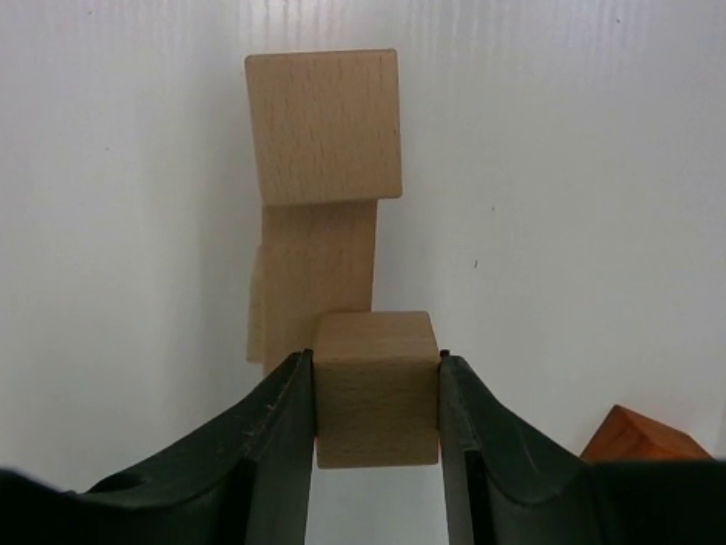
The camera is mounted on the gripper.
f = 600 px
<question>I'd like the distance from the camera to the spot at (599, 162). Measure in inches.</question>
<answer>8.1 inches</answer>
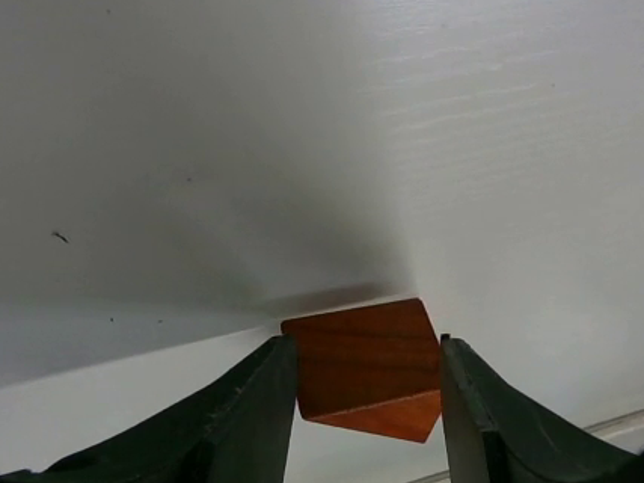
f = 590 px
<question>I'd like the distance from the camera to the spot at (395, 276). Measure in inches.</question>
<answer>6.2 inches</answer>
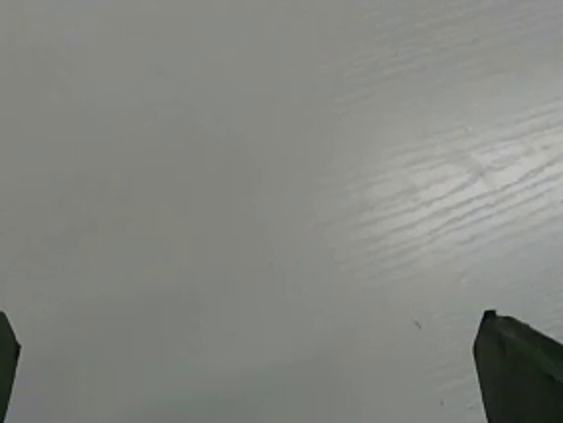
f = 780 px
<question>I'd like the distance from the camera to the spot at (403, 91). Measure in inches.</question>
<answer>11.9 inches</answer>
